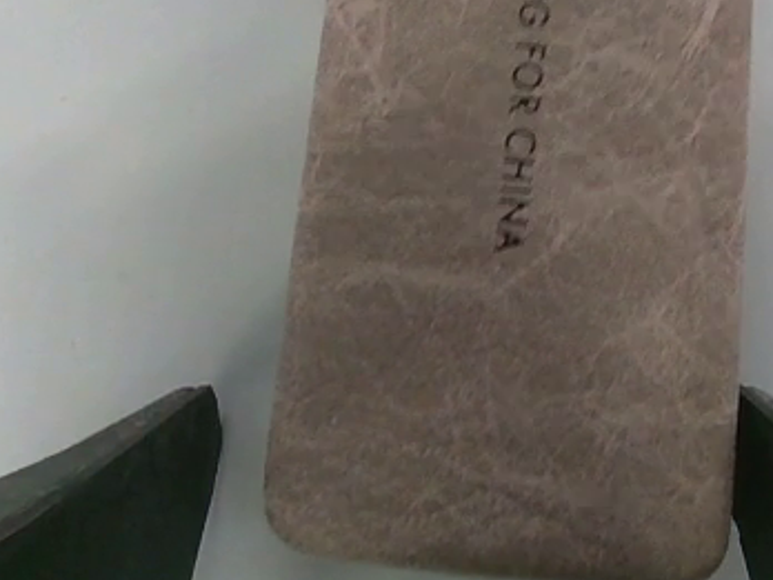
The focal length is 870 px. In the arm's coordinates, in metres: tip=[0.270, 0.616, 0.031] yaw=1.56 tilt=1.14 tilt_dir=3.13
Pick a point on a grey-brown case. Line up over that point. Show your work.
Grey-brown case: at (509, 392)
Where the gripper would land: (465, 406)
Error right in the image: about 0.006 m
Error up in the image: about -0.002 m
Image right, in the arm's axes = (cos(yaw), sin(yaw)) = (cos(1.56), sin(1.56)) = (0.011, 1.000)
Image up, in the arm's axes = (-sin(yaw), cos(yaw)) = (-1.000, 0.011)
Move = error right * image right + error up * image up = 0.006 * (0.011, 1.000) + (-0.002) * (-1.000, 0.011) = (0.002, 0.006) m
New position = tip + move = (0.270, 0.616) + (0.002, 0.006) = (0.272, 0.622) m
Distance to move = sqrt(0.002^2 + 0.006^2) = 0.006 m
Already lined up (within 0.02 m)? 0.006 < 0.02, so yes
